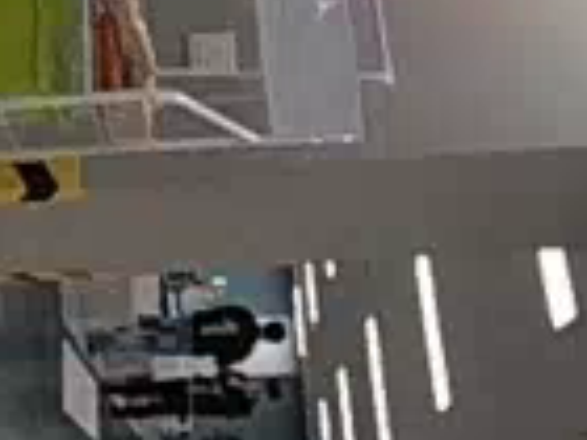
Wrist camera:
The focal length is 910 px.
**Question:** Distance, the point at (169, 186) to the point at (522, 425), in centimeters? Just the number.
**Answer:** 339.3

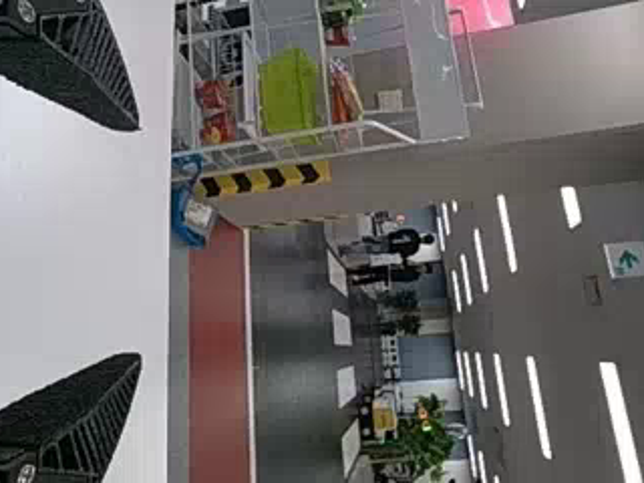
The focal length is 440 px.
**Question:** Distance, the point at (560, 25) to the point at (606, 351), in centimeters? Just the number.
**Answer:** 282.2

